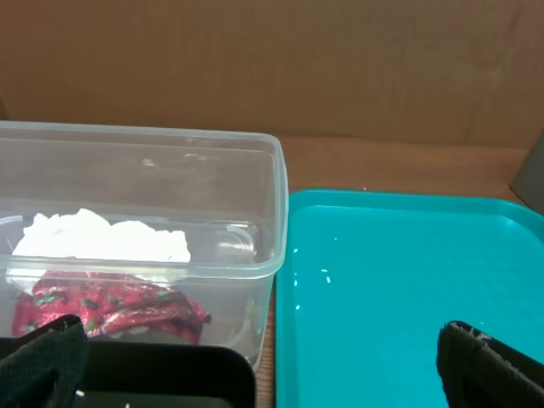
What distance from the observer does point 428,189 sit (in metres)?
0.487

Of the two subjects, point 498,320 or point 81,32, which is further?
point 81,32

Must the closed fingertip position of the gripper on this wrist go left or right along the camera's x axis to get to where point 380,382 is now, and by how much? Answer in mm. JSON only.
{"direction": "right", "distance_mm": 78}

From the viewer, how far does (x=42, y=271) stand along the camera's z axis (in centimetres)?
19.2

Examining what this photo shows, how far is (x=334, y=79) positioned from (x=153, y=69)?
282 millimetres

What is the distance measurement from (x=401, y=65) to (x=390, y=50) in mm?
29

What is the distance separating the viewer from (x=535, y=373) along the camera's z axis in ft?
0.218

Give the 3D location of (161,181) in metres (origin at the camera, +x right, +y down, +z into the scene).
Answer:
(-0.111, -0.022, 0.366)

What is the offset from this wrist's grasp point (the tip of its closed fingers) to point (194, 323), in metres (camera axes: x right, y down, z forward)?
(-0.050, 0.047, 0.153)

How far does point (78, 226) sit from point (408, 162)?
1.470ft

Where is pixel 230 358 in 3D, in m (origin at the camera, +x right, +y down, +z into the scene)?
(-0.025, 0.095, 0.224)

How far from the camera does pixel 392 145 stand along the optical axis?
601mm

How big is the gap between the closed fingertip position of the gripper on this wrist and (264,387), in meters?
0.181

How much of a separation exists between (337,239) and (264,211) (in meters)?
0.082

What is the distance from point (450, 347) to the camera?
91 millimetres

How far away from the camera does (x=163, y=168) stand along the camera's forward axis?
35.7 cm

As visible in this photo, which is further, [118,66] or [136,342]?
[118,66]

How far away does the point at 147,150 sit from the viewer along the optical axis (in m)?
0.346

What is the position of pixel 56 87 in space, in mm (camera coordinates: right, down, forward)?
(-357, -192, 596)

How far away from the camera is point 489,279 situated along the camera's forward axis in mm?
350

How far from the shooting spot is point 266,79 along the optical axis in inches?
22.45

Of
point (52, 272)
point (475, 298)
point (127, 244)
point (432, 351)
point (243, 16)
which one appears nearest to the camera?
point (52, 272)

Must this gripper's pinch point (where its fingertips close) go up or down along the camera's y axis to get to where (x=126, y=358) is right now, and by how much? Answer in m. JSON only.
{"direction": "down", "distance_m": 0.062}

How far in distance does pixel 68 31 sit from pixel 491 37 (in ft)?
2.039

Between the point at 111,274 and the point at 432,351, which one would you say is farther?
the point at 432,351

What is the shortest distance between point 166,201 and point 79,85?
351 millimetres

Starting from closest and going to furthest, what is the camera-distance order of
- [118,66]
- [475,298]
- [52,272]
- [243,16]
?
[52,272] → [475,298] → [243,16] → [118,66]
